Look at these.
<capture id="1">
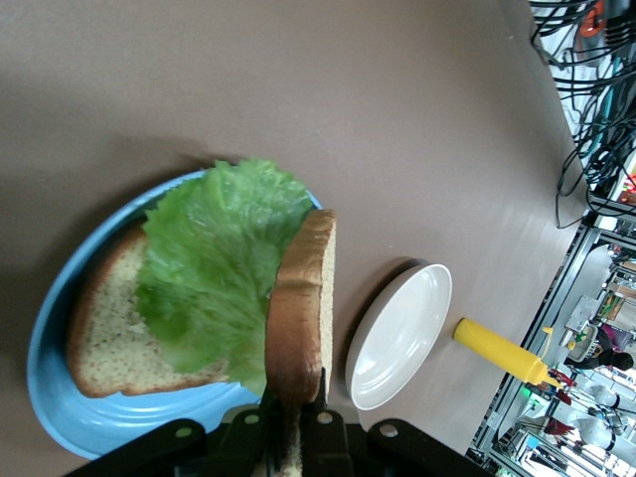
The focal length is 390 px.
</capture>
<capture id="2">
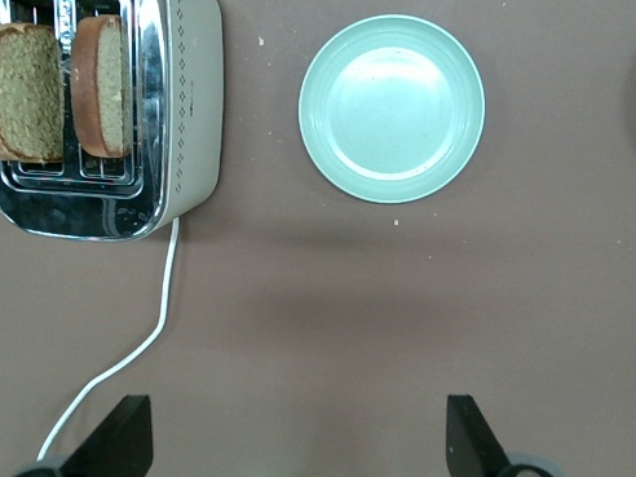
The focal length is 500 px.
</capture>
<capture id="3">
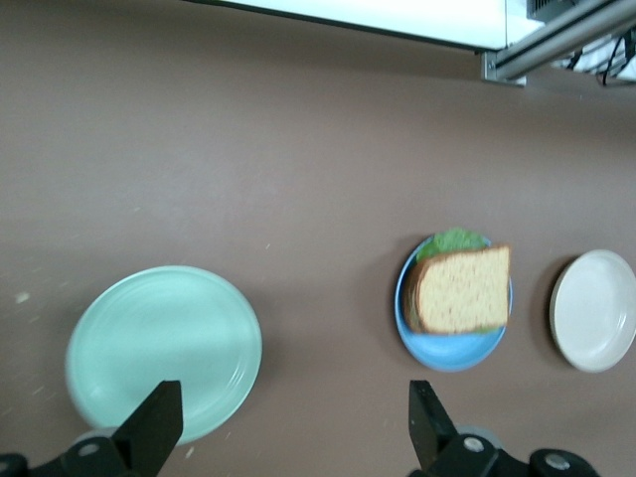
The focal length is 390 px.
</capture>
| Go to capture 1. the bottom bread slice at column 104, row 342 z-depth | 20 cm |
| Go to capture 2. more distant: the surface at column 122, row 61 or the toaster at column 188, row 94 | The toaster at column 188, row 94 |
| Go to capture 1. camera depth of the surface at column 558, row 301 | 180 cm |
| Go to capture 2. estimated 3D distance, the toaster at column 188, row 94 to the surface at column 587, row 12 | 42 cm |
